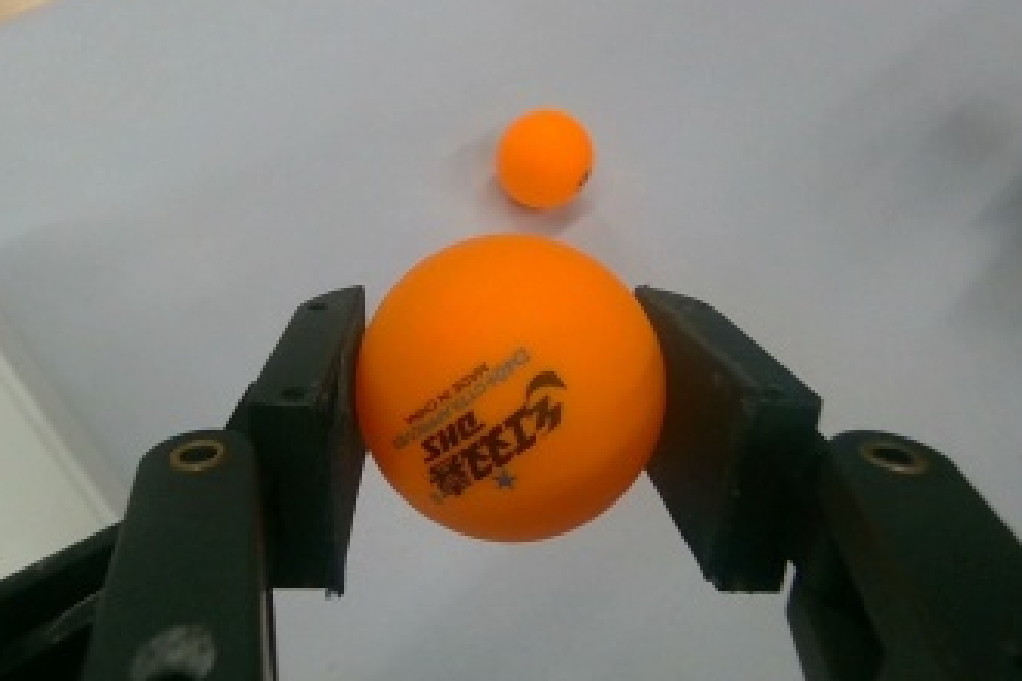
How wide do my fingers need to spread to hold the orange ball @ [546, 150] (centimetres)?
~3.9 cm

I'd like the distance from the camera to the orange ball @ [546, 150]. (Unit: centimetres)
~26.6 cm

